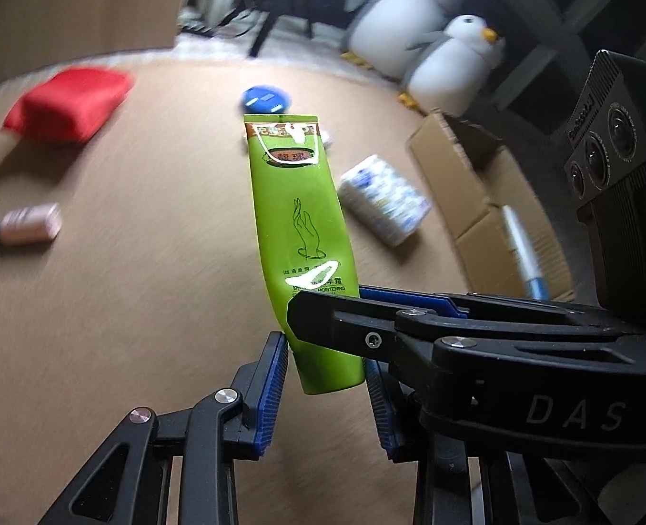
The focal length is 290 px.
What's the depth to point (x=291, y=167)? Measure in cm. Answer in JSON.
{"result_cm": 14.4}
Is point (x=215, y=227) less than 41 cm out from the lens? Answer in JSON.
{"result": true}
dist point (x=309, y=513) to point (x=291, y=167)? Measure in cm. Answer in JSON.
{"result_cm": 20.8}
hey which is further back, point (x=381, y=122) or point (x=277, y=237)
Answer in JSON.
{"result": "point (x=381, y=122)"}
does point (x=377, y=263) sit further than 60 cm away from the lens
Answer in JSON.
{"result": false}
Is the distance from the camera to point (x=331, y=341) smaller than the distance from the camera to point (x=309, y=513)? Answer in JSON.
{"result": true}
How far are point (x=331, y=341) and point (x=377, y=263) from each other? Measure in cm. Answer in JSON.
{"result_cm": 16.1}
